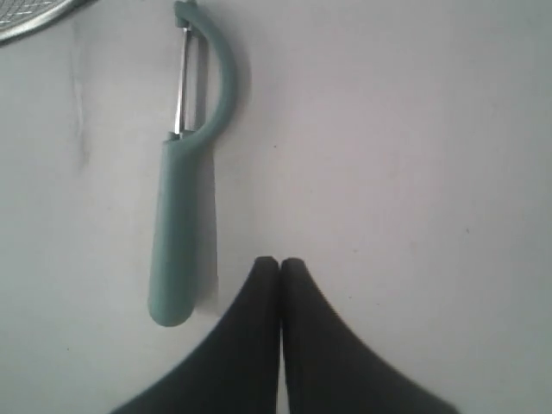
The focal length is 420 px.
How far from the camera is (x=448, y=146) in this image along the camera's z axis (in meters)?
0.194

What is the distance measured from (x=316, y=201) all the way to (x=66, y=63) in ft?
0.486

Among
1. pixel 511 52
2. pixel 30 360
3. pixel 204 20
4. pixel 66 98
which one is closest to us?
pixel 511 52

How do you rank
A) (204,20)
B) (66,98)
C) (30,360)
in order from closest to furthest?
(204,20) < (66,98) < (30,360)

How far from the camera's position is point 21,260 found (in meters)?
0.250

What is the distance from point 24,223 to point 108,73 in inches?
3.98

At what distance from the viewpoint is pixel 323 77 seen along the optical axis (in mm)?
200

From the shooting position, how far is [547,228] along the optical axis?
0.191m

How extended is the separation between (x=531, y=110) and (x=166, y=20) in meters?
0.173

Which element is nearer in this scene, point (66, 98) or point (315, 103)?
point (315, 103)

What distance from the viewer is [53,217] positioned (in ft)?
0.791

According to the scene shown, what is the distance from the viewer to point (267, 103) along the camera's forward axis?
0.207 meters

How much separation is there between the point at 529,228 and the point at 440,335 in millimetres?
66

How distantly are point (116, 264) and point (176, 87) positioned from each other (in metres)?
0.104

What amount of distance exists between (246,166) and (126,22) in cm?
9.3

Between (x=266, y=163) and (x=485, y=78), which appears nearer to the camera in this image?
(x=485, y=78)

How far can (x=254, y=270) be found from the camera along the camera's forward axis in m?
0.110

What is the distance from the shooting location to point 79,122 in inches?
8.99

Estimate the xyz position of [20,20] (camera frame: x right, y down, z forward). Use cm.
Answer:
(-13.1, -8.6, 22.1)

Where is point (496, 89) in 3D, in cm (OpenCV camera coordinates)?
(9.6, -4.3, 18.6)

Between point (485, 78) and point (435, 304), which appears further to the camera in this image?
point (435, 304)

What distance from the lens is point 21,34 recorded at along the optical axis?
0.738 feet

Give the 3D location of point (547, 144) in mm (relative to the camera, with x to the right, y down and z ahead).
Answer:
(118, -19, 186)
